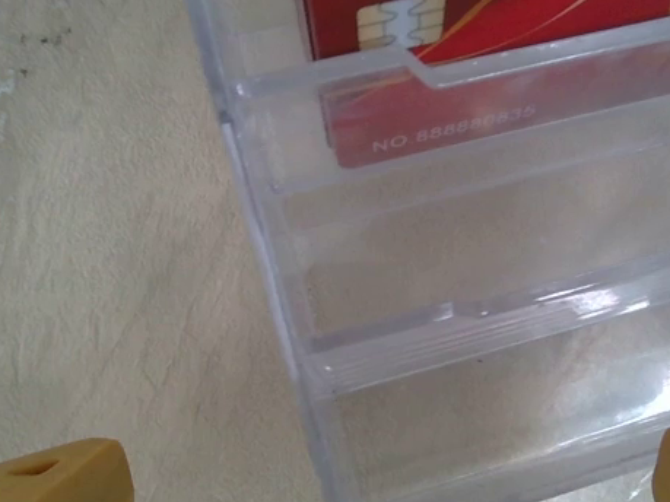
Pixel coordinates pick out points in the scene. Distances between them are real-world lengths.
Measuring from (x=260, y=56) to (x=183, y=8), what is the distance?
1.9 cm

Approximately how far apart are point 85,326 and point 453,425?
0.08 metres

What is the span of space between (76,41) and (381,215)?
7.4 centimetres

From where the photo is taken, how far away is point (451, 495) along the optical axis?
127 mm

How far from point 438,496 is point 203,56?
0.361 feet

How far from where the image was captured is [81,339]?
4.90 inches

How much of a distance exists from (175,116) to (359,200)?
43 mm

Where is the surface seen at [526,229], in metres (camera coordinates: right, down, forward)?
(0.044, -0.005, 0.126)

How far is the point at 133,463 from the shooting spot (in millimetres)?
125

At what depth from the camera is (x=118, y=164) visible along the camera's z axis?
12.4 centimetres

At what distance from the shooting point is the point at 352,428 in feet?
0.41

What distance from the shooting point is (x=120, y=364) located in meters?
0.12

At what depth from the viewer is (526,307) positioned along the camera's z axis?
12.7 centimetres

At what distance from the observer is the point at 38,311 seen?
4.89 inches

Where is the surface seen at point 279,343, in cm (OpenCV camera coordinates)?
(-1.2, 2.0, 12.5)

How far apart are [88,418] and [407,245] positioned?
7.8 cm

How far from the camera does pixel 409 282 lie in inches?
4.95

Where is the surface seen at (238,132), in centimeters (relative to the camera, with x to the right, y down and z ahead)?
(-2.0, -2.5, 12.2)
